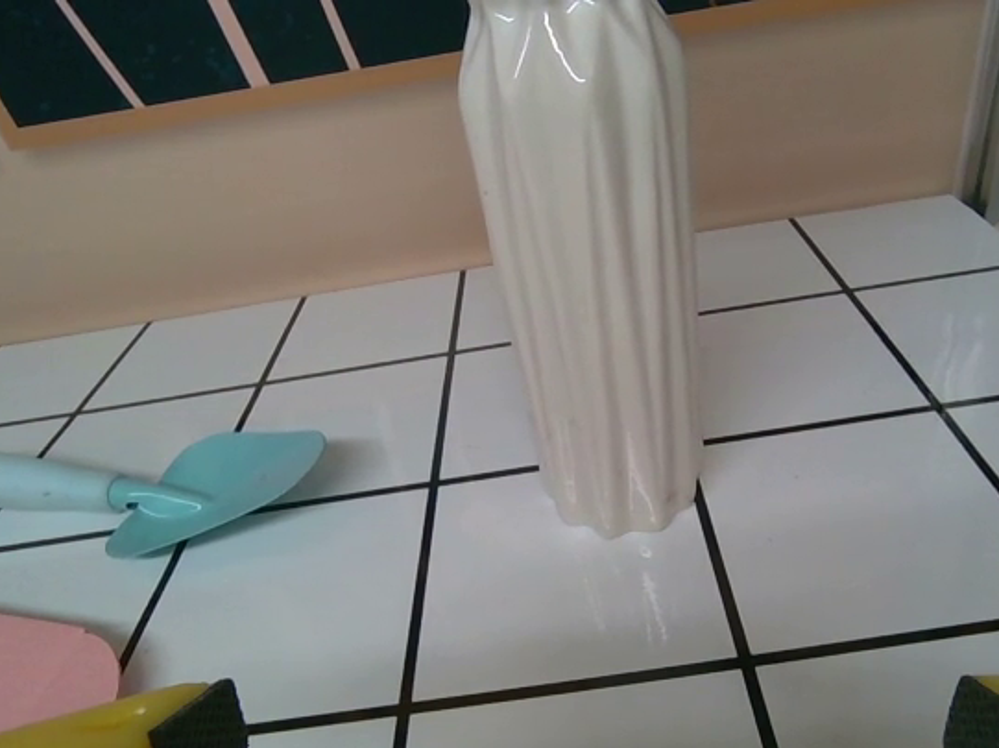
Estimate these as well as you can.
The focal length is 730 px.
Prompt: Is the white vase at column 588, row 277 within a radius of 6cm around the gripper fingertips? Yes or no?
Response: no

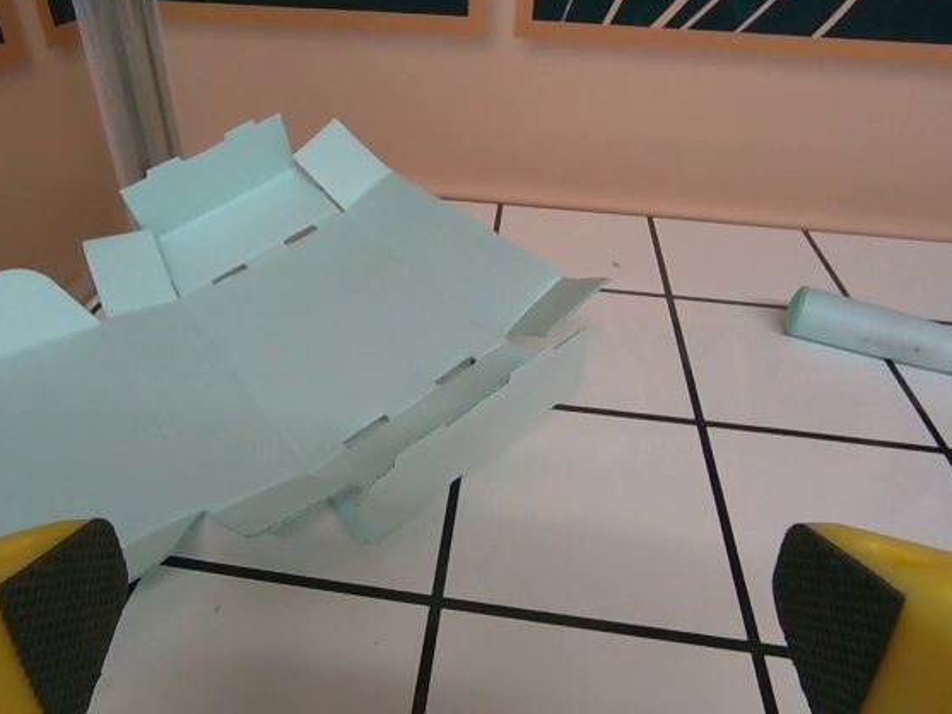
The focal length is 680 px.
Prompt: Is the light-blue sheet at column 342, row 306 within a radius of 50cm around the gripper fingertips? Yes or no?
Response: yes

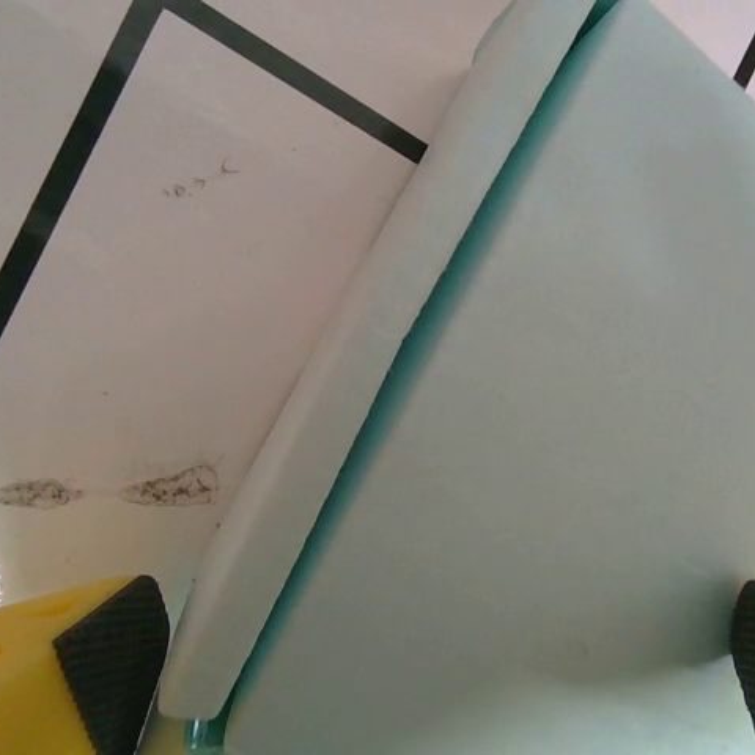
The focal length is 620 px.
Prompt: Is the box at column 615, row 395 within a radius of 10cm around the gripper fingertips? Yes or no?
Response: yes

